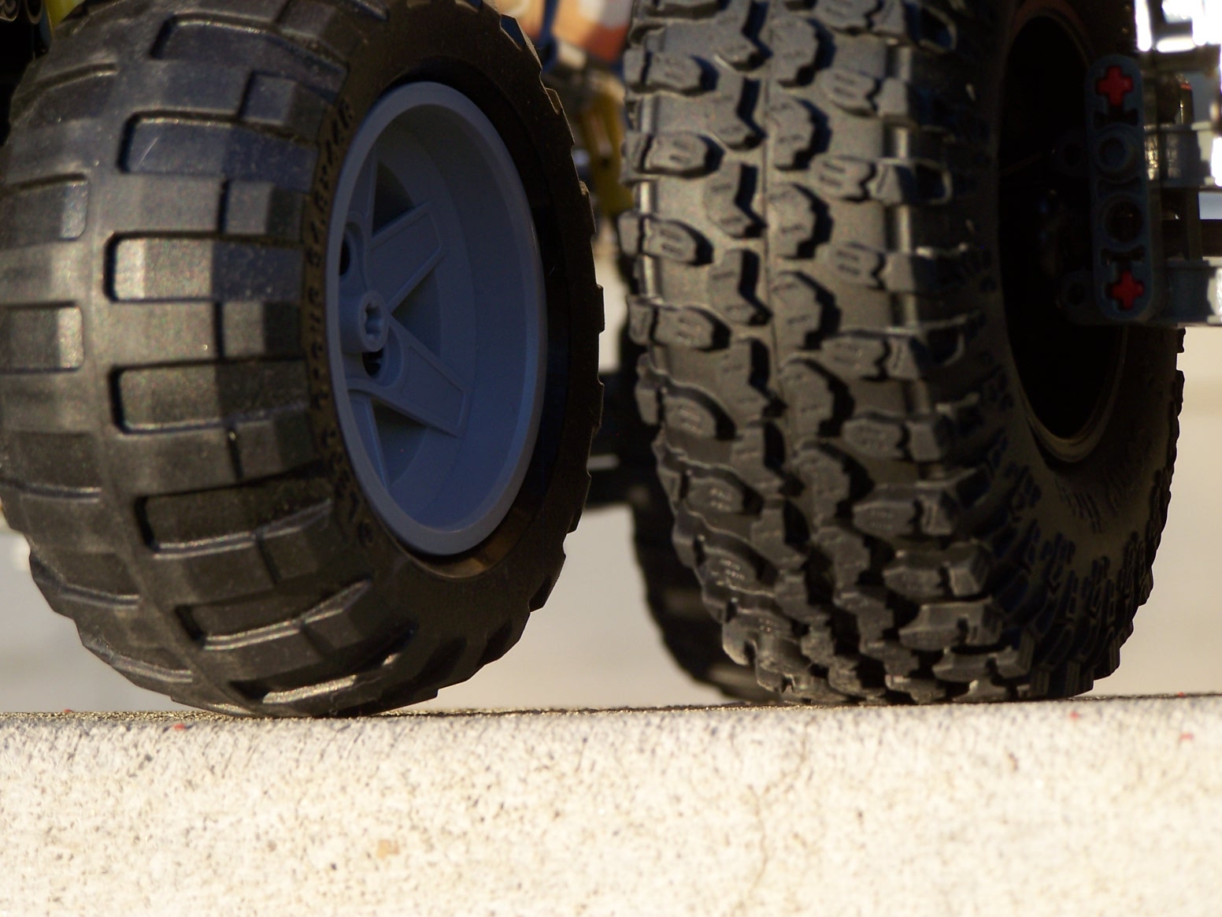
(1) Figure out whether the five-spoke rim seen at (x=434, y=318) or pixel (x=177, y=131) is nearer the camera.
Solution: pixel (x=177, y=131)
(2) distance camera the dark wheel hub seen at (x=1049, y=243)
(in inches) Just the number.
Solution: 8.9
(3) which is deeper the black rubber tire seen at (x=660, y=553) or pixel (x=490, y=99)
Solution: black rubber tire seen at (x=660, y=553)
